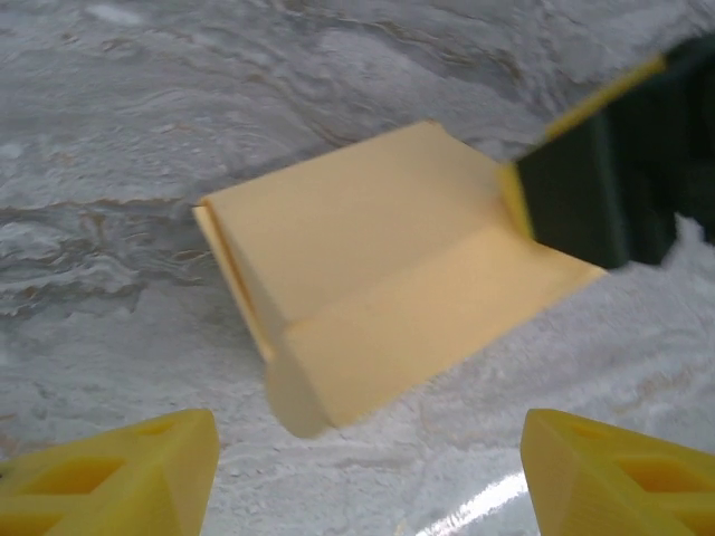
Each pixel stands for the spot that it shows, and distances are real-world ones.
Input: Measure the straight-line distance from the spot at pixel (229, 141) to the spot at pixel (464, 266).
Output: 18.3 cm
Input: Which is at less depth: the spot at pixel (229, 141) or the spot at pixel (464, 266)?
Output: The spot at pixel (464, 266)
Input: Say the depth of the spot at pixel (184, 16).
Output: 29.9 cm
Input: Check whether the distance from the camera to the spot at pixel (418, 145) exceeds 11 cm. Yes or no?
Output: Yes
Input: Please report the distance between the lens and the spot at pixel (434, 287).
Output: 16.8 cm
Input: How far away from the viewer does the spot at pixel (286, 302) sit?
Output: 16.4 cm
